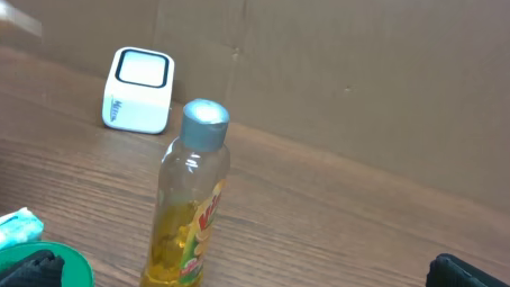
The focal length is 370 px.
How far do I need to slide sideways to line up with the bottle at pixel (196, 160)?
Relative to the jaws, the side-to-side position of the bottle at pixel (196, 160) is 39 mm to the left.

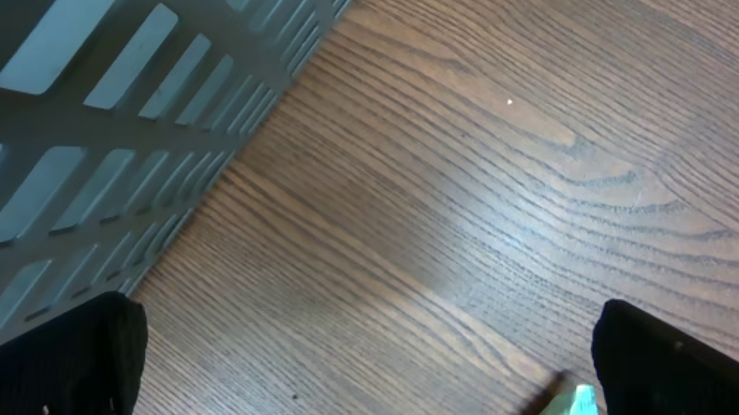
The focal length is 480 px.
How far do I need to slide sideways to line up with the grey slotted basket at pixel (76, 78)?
Relative to the jaws, the side-to-side position of the grey slotted basket at pixel (76, 78) is 61 mm to the left.

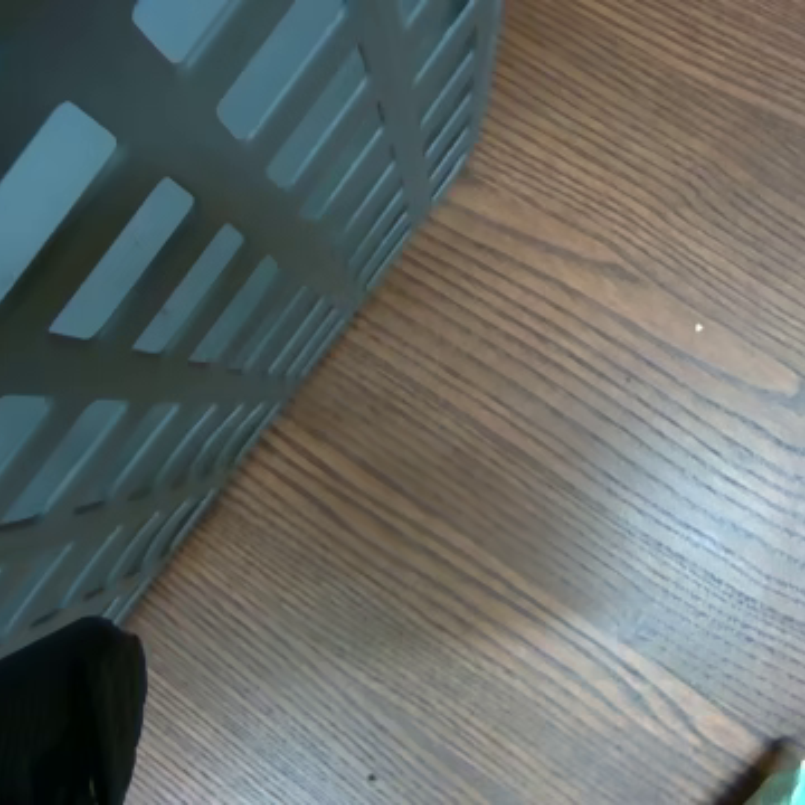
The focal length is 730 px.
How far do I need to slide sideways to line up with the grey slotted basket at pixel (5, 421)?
Relative to the jaws, the side-to-side position of the grey slotted basket at pixel (5, 421) is 74 mm to the left.

